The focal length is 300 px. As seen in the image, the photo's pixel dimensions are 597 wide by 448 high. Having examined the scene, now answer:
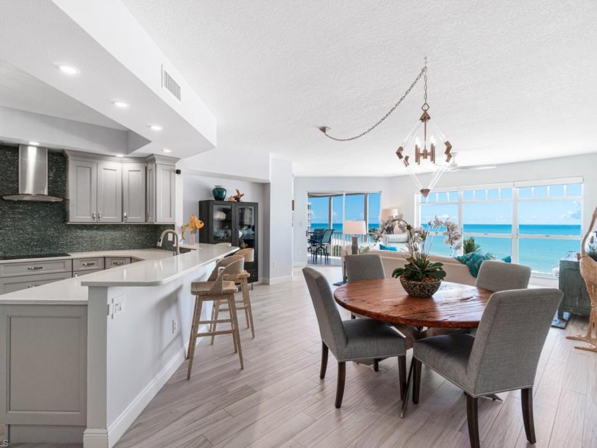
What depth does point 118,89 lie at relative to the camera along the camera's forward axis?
217cm

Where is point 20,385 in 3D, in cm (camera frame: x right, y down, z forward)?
(-161, 93, 174)

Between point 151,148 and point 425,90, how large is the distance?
334 cm

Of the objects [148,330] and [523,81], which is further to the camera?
[523,81]

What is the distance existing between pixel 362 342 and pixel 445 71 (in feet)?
7.57

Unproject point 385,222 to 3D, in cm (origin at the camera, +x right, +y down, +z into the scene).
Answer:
(70, -2, 240)

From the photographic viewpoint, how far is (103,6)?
163 centimetres

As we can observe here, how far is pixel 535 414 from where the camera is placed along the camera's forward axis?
1.99 metres

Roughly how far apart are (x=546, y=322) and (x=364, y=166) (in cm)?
574

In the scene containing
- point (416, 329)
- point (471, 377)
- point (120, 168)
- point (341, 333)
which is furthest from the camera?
point (120, 168)

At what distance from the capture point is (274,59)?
2.36m

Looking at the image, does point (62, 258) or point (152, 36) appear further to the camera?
point (62, 258)

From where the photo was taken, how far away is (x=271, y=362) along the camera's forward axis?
2728mm

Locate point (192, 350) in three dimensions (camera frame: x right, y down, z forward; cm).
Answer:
(-85, 102, 242)

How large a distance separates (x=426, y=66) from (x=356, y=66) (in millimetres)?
574

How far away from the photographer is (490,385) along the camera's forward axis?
5.23ft

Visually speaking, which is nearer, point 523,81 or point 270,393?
point 270,393

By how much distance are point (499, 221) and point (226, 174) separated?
20.2 ft

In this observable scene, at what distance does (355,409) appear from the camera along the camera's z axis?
2031 millimetres

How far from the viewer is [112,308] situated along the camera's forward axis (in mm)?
1749

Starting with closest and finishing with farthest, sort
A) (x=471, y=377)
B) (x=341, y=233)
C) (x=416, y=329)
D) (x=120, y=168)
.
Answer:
(x=471, y=377) < (x=416, y=329) < (x=120, y=168) < (x=341, y=233)

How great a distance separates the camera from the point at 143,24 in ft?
6.37

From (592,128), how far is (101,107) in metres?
5.87
